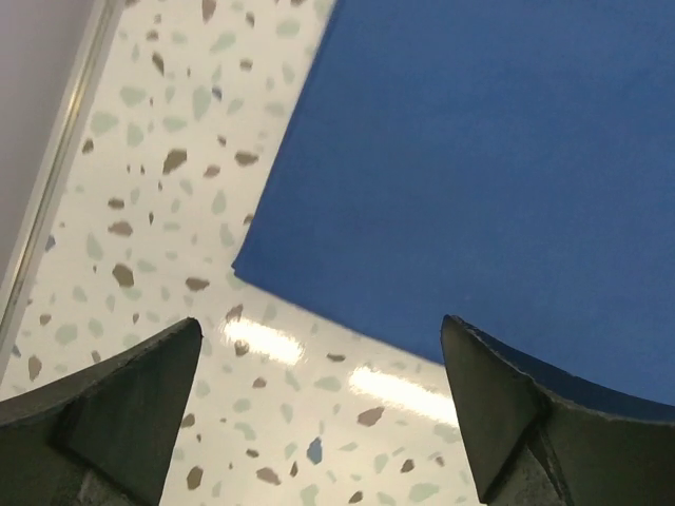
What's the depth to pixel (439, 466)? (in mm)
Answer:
318 millimeters, roughly.
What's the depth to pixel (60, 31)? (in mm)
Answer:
335 millimeters, roughly.
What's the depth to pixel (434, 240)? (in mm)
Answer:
313 millimeters, roughly.
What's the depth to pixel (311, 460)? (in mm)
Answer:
325 millimeters, roughly.
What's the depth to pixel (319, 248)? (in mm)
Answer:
319 millimeters, roughly.
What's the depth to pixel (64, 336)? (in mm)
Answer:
338 millimeters, roughly.
